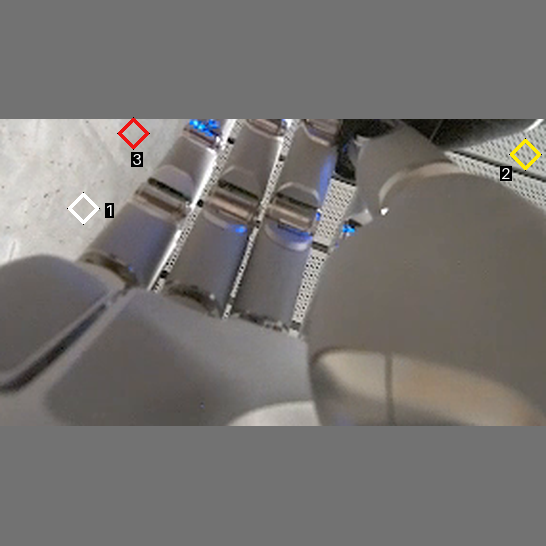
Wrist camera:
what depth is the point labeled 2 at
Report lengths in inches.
Approximately 45.3 inches.
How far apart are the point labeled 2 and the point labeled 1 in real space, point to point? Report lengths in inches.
Approximately 45.4 inches.
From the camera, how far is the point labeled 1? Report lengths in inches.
Approximately 32.9 inches.
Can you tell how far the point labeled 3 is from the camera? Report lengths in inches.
Approximately 35.6 inches.
